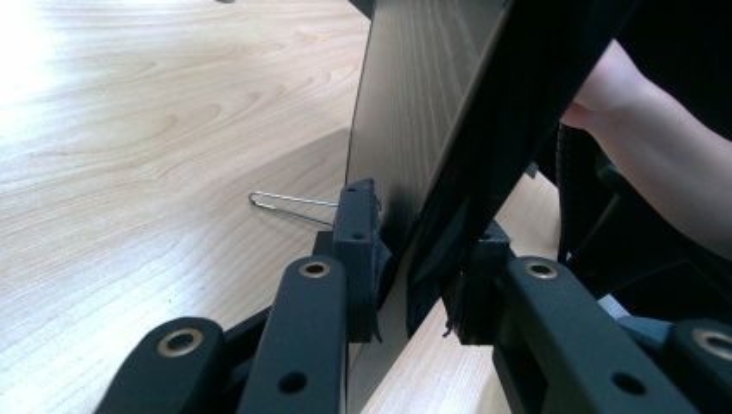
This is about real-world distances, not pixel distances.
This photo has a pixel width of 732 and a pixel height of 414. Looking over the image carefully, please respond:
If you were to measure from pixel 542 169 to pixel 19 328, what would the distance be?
619mm

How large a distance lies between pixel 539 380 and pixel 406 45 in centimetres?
11.4

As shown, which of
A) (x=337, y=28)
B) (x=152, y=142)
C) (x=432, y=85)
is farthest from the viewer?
(x=337, y=28)

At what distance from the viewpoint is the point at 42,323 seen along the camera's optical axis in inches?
7.18

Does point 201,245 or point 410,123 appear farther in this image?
point 201,245

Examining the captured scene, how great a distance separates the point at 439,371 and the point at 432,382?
0.45 inches

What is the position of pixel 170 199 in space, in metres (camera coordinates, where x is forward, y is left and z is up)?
(0.254, 0.133, 0.005)

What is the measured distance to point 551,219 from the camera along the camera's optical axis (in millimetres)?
503

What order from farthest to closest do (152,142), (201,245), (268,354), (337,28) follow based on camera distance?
(337,28) > (152,142) > (201,245) > (268,354)

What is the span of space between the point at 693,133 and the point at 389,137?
319 mm

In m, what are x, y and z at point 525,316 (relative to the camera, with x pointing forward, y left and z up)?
(0.067, -0.029, -0.020)

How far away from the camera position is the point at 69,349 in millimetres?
181

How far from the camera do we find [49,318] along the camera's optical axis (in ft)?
0.61

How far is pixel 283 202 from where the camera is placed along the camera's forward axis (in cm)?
30.0

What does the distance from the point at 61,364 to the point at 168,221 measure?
9.5 centimetres

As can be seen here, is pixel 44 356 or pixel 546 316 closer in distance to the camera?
pixel 546 316

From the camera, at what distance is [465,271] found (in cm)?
8.1

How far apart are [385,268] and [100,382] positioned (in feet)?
0.57

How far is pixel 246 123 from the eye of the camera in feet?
1.09

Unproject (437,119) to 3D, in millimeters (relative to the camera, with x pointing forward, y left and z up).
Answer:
(72, -14, 17)

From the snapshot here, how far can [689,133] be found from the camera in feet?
1.04

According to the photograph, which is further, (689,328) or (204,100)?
(204,100)

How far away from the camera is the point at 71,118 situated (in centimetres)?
25.4
